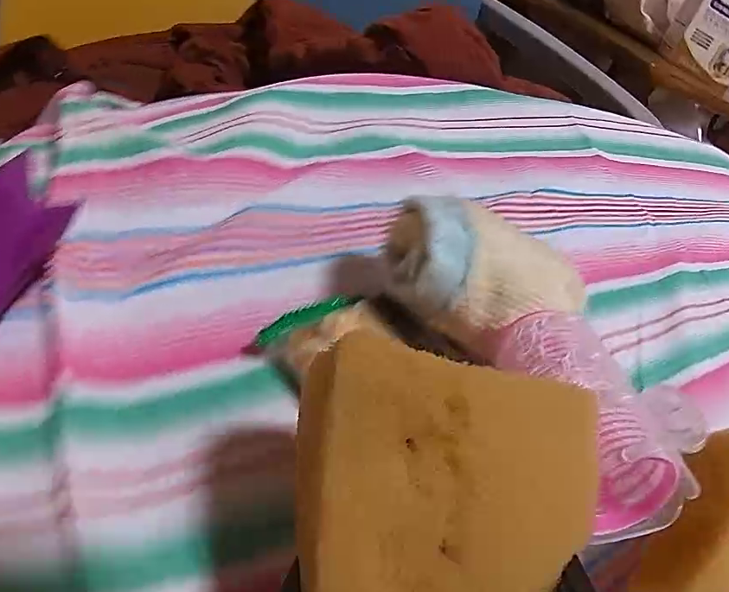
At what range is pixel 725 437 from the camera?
0.439ft

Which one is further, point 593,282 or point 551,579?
point 593,282

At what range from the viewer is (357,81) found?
12.70 inches

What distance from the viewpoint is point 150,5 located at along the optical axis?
2.064ft

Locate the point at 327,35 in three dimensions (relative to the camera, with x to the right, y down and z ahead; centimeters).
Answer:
(-4.8, -28.6, 53.1)

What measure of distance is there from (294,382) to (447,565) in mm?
89

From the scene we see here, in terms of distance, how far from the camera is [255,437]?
0.482 ft

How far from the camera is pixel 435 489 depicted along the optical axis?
0.091m

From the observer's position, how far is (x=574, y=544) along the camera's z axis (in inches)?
3.70

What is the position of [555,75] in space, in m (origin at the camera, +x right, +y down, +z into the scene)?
(0.255, -0.328, 0.682)

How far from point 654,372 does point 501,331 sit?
0.340 ft

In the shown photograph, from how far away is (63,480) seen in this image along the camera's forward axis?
0.119m

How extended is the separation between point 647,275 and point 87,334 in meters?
0.273

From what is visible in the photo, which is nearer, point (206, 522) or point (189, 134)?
point (206, 522)

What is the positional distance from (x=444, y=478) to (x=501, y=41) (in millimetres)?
868

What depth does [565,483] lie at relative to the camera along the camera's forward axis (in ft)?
0.323

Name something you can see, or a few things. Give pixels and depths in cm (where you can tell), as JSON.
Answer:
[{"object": "yellow sponge", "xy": [439, 522], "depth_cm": 8.9}, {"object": "purple scrap", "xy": [3, 245], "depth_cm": 14.9}, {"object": "pink hair roller", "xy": [586, 375]}, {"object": "blue cuff", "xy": [453, 248], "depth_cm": 16.7}]

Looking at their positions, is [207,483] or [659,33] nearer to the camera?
[207,483]
